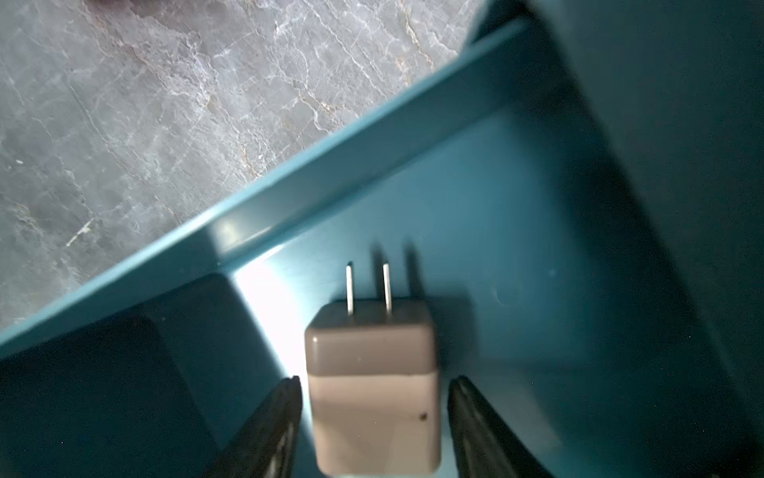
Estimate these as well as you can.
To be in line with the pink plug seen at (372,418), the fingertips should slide 1 mm left.
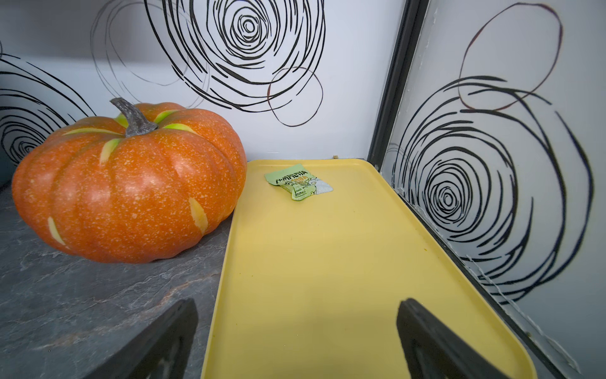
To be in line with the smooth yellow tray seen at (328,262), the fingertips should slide 37 mm right.
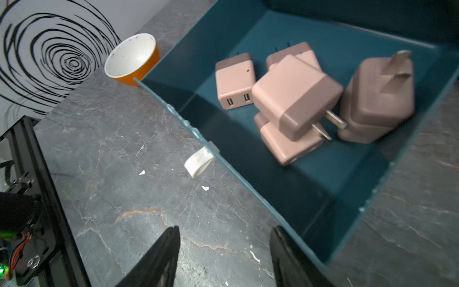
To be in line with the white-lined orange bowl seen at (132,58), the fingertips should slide 214 mm left.
